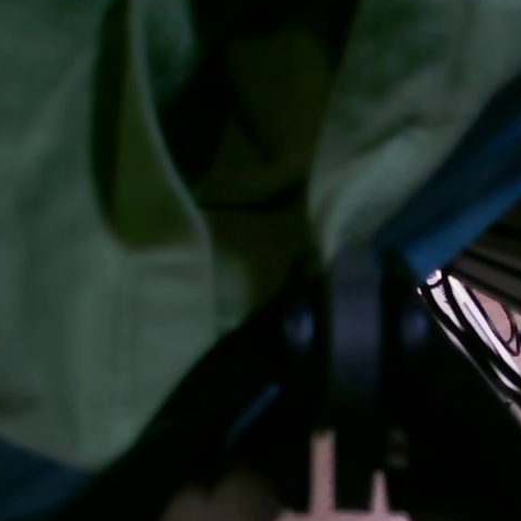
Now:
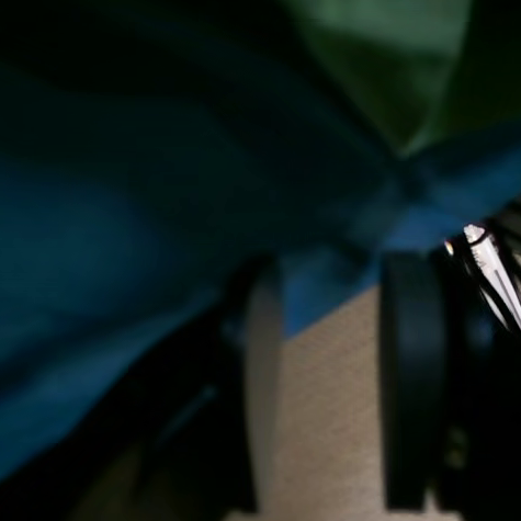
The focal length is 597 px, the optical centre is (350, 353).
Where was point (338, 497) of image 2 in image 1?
out of view
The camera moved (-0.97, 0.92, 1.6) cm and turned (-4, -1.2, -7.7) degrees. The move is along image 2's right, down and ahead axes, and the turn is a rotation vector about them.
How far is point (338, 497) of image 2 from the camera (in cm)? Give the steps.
Match in image 1: out of view, so can't triangulate
Depth ≈ 103.7 cm
